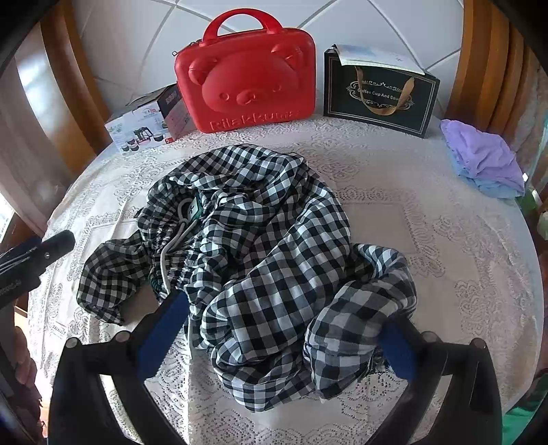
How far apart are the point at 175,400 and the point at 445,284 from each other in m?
0.38

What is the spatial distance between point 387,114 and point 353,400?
54.1 centimetres

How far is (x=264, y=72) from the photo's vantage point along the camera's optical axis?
31.1 centimetres

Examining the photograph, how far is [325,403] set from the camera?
0.544ft

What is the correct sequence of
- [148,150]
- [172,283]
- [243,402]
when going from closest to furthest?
[243,402]
[172,283]
[148,150]

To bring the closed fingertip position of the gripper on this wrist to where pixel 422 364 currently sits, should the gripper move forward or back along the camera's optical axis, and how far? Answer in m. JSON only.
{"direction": "back", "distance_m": 0.077}

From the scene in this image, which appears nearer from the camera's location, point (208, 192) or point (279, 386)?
point (279, 386)

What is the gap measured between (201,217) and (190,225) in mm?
20

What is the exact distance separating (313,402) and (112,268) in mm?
312

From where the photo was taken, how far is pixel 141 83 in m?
0.53

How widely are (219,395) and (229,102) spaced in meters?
0.48

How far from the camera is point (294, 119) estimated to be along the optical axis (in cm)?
42.7

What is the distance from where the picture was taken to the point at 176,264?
0.23 meters

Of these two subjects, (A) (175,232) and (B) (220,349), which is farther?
(A) (175,232)

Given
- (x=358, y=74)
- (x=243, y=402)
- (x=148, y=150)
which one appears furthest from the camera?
(x=148, y=150)

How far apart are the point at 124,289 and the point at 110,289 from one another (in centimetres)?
2.2

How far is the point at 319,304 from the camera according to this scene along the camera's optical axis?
0.576ft

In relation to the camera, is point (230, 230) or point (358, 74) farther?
point (358, 74)

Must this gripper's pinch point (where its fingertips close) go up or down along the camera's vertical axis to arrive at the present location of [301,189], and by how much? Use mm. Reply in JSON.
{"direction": "up", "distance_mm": 91}

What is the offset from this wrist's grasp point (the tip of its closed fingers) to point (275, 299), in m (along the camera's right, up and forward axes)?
(0.002, -0.024, 0.052)

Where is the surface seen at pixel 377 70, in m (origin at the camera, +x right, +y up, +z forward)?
(0.219, 0.335, 0.302)

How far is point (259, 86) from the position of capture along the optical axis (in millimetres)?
334

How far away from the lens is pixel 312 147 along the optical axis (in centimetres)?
38.5

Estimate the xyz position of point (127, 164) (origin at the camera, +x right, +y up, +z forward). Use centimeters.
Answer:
(-38.0, 17.6, 43.7)

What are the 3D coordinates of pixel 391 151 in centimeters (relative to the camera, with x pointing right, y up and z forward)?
(24.7, 16.7, 36.7)

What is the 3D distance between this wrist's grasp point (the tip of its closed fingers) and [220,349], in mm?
95

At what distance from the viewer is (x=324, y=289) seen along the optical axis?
183 mm
